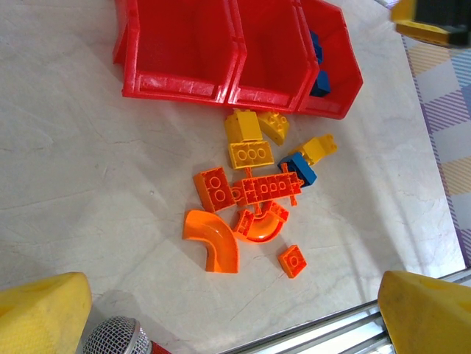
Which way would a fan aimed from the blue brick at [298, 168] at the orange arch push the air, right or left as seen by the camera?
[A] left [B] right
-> [A] left
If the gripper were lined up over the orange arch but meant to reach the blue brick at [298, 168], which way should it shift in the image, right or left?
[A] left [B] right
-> [B] right
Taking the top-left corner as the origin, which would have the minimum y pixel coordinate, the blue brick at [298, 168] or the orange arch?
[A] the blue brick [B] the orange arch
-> [A] the blue brick
